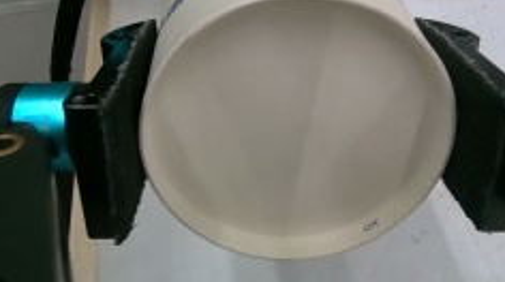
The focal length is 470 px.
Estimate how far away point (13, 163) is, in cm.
6.7
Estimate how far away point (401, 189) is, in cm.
8.8
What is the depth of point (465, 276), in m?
0.163
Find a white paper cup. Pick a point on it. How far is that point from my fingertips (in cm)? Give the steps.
Where the fingertips would meet: at (284, 116), depth ≈ 11.2 cm
White paper cup: at (296, 110), depth ≈ 8.1 cm
Forward = object depth - fingertip depth = 8.1 - 11.2 = -3.1 cm
Right of the fingertips ≈ 0.0 cm
Down from the fingertips ≈ -0.3 cm
Distance = √(forward² + right² + down²) = √((-3.1)² + 0.0² + (-0.3)²) = 3.1 cm
